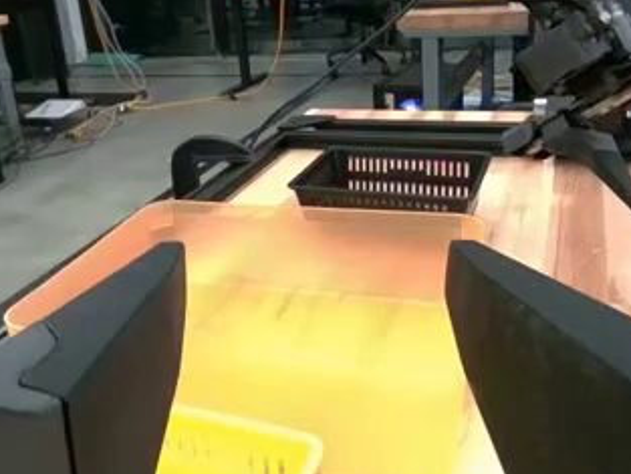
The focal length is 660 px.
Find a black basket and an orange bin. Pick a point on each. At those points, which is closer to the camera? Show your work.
Black basket: at (452, 174), depth ≈ 63.8 cm
Orange bin: at (319, 349), depth ≈ 42.0 cm
Depths: 42.0 < 63.8
Closer: orange bin
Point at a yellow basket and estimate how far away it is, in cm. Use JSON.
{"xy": [238, 462], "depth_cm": 28.2}
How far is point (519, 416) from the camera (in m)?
0.083
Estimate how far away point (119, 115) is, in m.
4.473
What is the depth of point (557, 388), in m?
0.074
